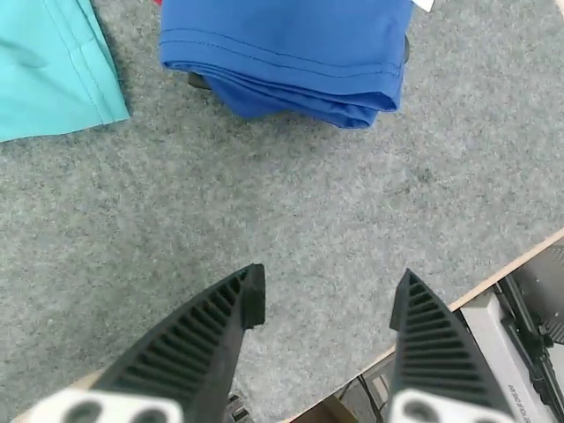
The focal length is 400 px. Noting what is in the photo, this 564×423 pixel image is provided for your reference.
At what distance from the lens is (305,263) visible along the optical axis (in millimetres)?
288

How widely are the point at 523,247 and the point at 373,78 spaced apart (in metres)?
0.217

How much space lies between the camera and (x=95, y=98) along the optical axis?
9.87 inches

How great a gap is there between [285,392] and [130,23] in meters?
0.270

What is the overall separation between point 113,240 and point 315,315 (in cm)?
14.7

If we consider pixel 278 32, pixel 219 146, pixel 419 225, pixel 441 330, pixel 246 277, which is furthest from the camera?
pixel 419 225

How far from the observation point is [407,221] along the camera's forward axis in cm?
31.2

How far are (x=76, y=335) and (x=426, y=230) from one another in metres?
0.258

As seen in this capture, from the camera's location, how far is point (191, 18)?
220 mm

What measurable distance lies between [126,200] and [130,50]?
0.321 ft

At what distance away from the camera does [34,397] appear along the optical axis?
241mm

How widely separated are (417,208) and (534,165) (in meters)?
0.122

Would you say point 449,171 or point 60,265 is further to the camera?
point 449,171

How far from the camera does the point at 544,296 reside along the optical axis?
36.58 inches

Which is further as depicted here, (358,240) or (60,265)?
(358,240)

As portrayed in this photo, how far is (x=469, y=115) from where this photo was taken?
0.330 meters

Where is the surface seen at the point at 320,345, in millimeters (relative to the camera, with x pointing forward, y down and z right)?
(286, 96, 21)

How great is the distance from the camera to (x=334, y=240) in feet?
0.967

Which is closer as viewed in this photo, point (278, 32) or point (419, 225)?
point (278, 32)

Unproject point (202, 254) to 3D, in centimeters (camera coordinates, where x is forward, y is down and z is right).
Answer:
(26.8, 2.9, -6.0)

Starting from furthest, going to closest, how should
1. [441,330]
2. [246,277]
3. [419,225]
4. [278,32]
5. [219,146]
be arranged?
[419,225] > [219,146] > [278,32] > [246,277] > [441,330]

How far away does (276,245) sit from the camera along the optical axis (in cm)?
28.2

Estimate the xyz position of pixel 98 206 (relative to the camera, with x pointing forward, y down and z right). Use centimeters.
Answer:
(25.3, -0.3, -12.2)
